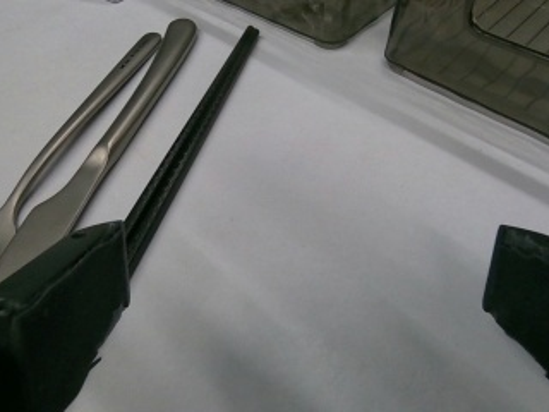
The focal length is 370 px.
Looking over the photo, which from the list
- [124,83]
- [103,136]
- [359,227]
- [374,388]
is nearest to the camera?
[374,388]

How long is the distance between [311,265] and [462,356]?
5.2 centimetres

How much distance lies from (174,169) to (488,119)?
138 millimetres

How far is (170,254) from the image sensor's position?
0.135m

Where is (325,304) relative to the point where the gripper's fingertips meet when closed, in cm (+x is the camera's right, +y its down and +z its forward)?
(1.0, 2.5, 0.9)

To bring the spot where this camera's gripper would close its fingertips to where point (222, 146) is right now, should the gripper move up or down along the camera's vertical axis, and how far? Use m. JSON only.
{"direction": "up", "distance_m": 0.033}

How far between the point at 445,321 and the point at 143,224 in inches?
4.31

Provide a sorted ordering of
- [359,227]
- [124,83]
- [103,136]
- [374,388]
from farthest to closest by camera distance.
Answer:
[124,83], [103,136], [359,227], [374,388]

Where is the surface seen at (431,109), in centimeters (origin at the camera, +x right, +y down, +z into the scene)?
(7.1, -4.4, 17.0)

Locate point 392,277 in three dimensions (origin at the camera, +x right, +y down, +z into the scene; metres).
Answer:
(0.039, 0.024, 0.125)

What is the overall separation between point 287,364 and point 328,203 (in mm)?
61

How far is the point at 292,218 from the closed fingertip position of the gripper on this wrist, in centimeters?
2.8

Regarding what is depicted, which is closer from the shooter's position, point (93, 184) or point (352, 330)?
point (352, 330)

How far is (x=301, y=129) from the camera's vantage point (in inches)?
6.58

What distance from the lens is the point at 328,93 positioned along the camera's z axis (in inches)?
7.09

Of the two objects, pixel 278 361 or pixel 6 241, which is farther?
pixel 6 241

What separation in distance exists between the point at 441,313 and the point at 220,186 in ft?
0.301

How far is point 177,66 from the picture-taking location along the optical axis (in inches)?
7.71

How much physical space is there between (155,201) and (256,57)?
101mm

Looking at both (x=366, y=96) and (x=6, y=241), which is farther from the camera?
(x=366, y=96)

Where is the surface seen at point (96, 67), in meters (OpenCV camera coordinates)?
(-0.098, -0.077, 0.204)

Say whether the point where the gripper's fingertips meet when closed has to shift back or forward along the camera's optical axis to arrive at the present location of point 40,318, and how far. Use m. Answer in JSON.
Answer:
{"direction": "back", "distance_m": 0.058}

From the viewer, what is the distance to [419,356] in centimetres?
11.1

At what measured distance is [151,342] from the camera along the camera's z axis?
0.384 ft

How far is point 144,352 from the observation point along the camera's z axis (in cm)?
11.6

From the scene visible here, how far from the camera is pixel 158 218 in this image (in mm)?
143

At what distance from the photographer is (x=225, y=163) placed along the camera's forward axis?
158mm
